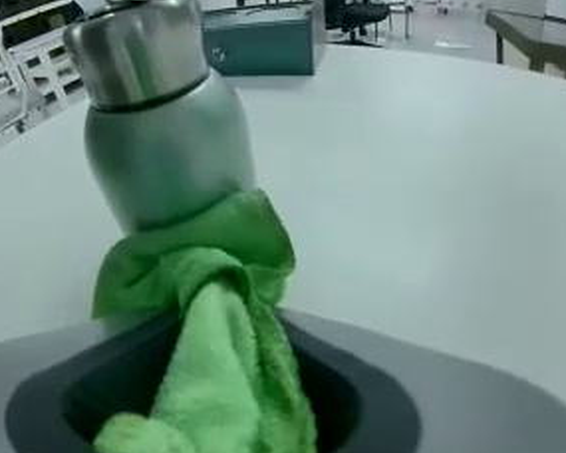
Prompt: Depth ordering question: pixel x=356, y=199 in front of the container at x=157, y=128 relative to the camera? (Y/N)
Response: N

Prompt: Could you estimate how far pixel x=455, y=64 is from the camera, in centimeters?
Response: About 35.5 cm from the camera.

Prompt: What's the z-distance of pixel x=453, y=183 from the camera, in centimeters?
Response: It's about 20.5 cm away.

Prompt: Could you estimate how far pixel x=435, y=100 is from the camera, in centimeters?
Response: Close to 28.9 cm.

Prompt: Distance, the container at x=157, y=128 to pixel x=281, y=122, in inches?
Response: They're about 7.9 in apart.

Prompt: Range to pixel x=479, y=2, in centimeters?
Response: Depth: 321.1 cm.

